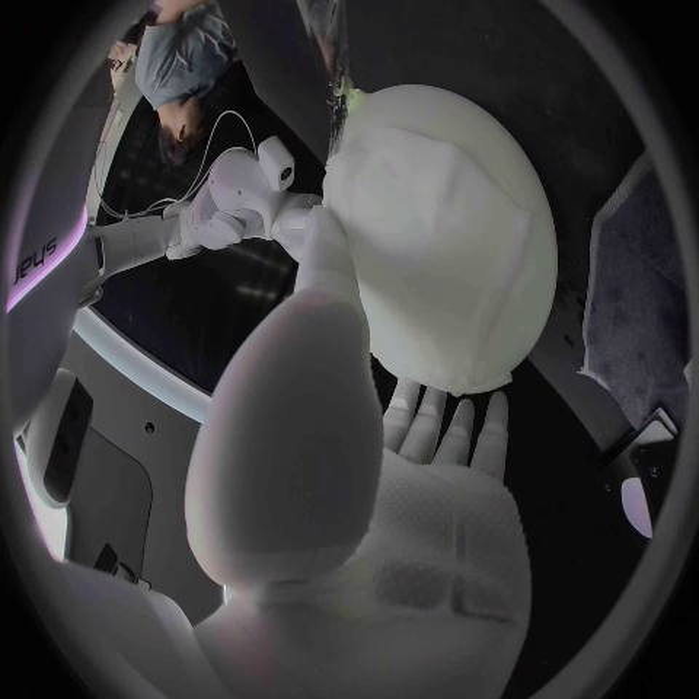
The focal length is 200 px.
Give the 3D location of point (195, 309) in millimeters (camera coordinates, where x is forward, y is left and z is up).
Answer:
(947, 934, 199)

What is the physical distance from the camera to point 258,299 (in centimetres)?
105.0

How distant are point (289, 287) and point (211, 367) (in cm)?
74.0

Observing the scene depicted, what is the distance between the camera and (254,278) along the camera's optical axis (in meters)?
0.980

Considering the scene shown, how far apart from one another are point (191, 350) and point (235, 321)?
0.392m

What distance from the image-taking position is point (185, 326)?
0.974m

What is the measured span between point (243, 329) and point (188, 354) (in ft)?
1.503

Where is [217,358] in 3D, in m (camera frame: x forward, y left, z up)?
(1.161, 0.920, -0.041)

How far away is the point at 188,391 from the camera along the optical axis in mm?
1125

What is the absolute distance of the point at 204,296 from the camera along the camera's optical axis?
3.051 feet

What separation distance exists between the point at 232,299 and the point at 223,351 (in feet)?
1.079

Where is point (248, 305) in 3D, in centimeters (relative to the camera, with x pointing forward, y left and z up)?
(104.6, 61.1, 21.5)

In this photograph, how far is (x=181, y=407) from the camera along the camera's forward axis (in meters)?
1.033

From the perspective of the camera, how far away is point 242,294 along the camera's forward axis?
1006 millimetres

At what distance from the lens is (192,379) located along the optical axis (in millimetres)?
1180

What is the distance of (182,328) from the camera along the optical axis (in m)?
0.970
